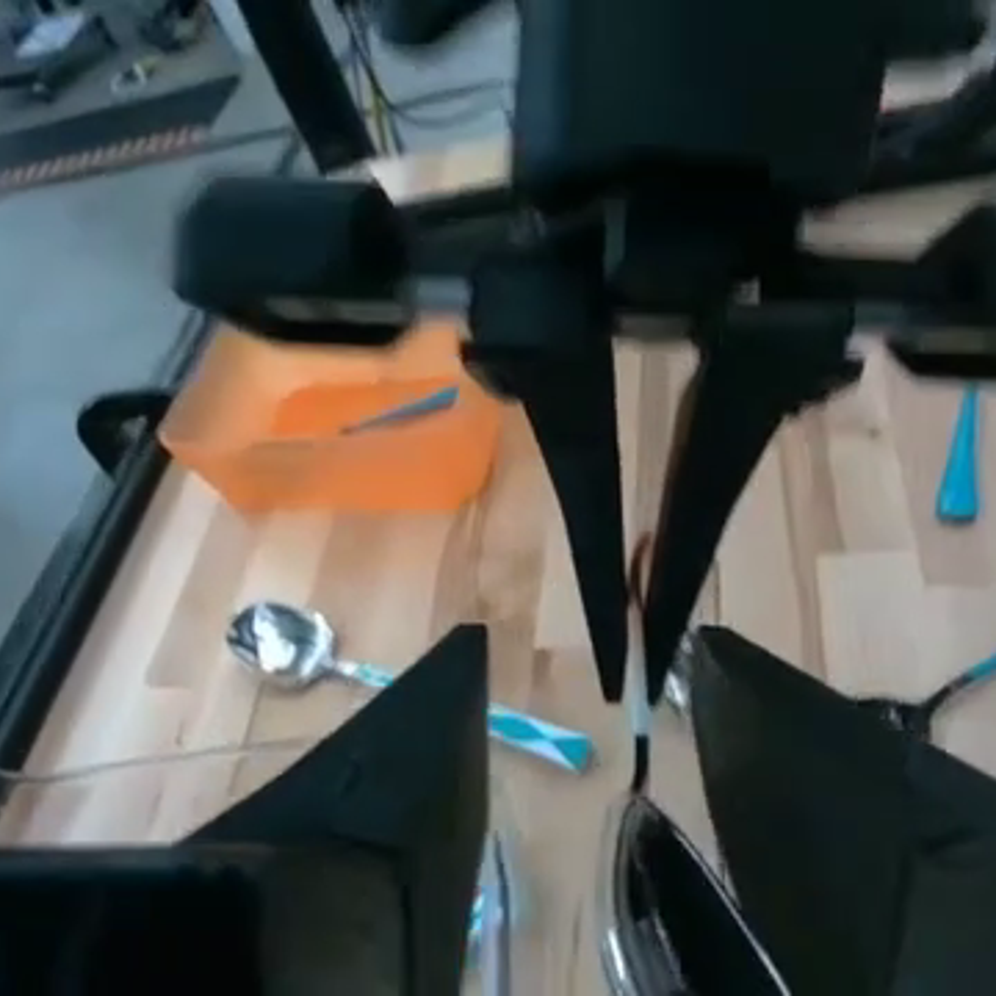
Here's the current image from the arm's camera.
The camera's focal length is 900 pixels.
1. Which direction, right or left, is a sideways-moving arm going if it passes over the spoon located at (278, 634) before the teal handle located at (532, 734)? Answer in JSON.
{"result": "right"}
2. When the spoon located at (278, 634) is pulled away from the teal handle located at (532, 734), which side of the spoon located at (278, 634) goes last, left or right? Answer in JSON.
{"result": "right"}
